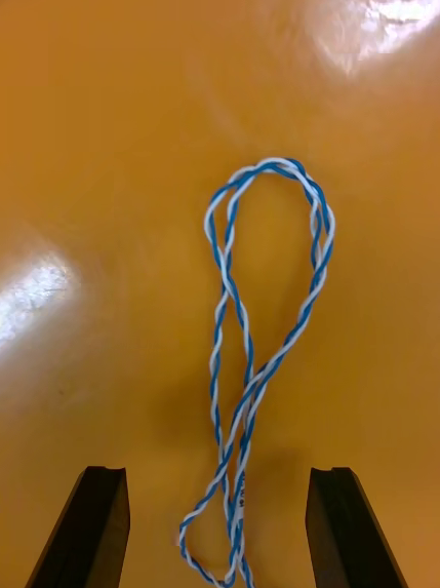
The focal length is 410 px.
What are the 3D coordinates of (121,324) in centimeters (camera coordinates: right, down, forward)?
(-2.7, 0.8, 11.3)

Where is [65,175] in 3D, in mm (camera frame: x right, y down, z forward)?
(-40, -30, 103)

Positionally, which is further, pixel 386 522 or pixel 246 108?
pixel 386 522

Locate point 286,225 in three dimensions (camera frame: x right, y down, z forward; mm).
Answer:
(17, -18, 104)

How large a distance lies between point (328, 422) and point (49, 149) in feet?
0.35

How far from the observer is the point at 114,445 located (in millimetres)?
124

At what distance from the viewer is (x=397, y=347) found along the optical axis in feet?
0.37

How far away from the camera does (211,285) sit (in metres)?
0.11

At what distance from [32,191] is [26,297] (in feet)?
0.10

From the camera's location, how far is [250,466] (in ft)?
0.41

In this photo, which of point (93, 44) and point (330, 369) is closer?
point (93, 44)

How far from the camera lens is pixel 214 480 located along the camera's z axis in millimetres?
120

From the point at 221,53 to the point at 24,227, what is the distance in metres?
0.07

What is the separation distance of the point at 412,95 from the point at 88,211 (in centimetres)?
8.5

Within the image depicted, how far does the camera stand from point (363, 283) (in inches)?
4.23

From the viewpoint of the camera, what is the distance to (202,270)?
108 millimetres

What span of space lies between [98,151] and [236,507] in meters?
0.11

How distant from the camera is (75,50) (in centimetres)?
9.5

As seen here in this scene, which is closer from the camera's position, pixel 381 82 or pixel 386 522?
pixel 381 82

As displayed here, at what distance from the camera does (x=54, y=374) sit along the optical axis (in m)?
0.12
